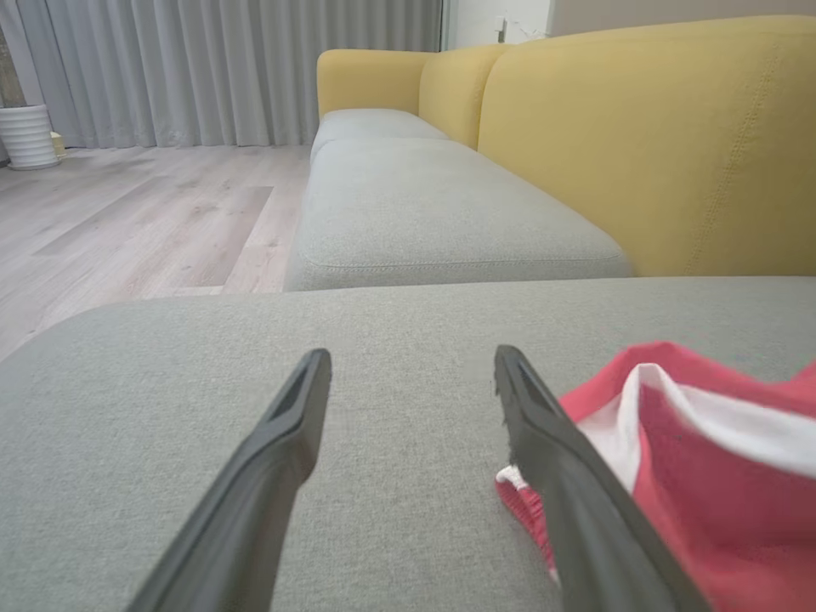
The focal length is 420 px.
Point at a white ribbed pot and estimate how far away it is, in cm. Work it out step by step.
Pixel: (22, 124)
Edges: (2, 141), (49, 129)
Apparent span = √((49 − 2)² + (141 − 129)²) = 49 px
True span ≈ 28.5 cm
Depth = focal length × true span / apparent span = 420 × 28.5 / 49 = 244.3 cm
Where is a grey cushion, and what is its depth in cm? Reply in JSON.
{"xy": [33, 498], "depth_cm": 22.0}
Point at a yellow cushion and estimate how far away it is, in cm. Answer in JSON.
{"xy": [705, 130], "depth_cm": 57.9}
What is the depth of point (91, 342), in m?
0.36
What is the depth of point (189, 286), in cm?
125.1
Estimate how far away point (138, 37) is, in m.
2.95
